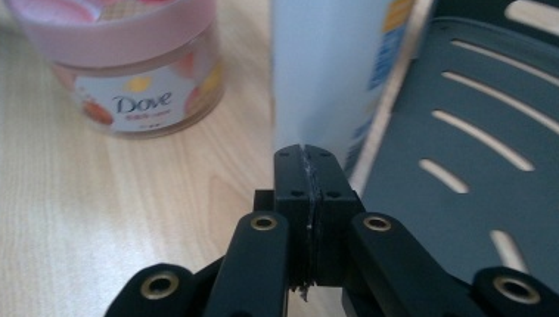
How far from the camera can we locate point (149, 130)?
0.17m

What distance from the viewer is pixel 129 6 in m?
0.13

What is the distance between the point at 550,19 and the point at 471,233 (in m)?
0.18

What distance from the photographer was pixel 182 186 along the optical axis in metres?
0.16

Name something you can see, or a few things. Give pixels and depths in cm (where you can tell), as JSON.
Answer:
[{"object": "bottle", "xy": [326, 64]}, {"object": "pink Dove jar", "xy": [123, 52], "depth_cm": 13.3}]

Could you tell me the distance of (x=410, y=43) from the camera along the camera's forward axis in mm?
238

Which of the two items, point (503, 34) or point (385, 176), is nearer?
point (385, 176)

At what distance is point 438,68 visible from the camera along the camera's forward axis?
21.8 cm

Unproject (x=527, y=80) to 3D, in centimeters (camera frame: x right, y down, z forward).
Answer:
(16.2, -5.1, 21.3)

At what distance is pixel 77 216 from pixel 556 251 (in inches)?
8.55

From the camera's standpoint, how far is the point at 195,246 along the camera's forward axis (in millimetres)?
141

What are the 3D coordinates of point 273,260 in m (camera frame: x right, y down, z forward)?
(-0.001, 0.019, 0.061)

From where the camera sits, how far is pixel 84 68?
0.453 ft

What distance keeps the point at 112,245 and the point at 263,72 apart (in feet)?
0.45

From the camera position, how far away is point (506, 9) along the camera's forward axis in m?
0.23

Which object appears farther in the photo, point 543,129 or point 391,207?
point 543,129

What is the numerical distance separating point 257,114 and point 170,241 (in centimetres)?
8.8

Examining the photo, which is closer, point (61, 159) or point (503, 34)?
point (61, 159)
